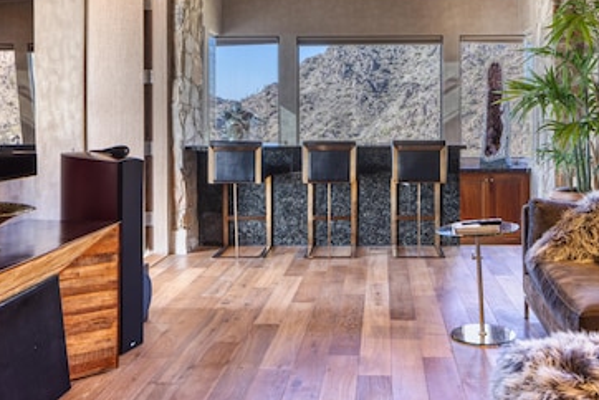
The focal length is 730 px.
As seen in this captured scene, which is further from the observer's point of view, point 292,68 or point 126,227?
point 292,68

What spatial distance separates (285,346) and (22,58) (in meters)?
1.90

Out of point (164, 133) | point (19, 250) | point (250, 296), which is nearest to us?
point (19, 250)

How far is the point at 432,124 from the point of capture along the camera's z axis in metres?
8.56

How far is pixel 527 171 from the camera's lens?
711 cm

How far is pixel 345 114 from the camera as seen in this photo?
28.7 feet

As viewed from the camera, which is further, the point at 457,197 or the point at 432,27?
the point at 432,27

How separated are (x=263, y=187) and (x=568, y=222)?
11.6ft

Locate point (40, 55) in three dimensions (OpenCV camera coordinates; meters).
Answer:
(-1.35, -0.76, 3.94)

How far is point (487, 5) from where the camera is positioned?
27.3 feet

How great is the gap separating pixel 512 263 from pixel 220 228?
2.60 m

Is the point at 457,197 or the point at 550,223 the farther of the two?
the point at 457,197

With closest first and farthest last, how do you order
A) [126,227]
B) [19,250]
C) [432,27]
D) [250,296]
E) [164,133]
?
[19,250], [126,227], [250,296], [164,133], [432,27]

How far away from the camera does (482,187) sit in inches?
281

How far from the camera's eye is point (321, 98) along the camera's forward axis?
8.67 m

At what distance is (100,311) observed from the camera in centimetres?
331

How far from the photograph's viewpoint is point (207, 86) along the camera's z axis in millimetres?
8490

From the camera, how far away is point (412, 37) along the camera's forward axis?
331 inches

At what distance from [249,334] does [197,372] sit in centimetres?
61

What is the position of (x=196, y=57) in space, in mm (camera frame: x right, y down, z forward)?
(-927, -1298, 6678)

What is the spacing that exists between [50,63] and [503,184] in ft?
15.1

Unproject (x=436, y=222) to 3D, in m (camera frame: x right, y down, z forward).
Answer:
(1.19, 0.19, 6.30)

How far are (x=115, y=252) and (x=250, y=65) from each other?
5.61 m
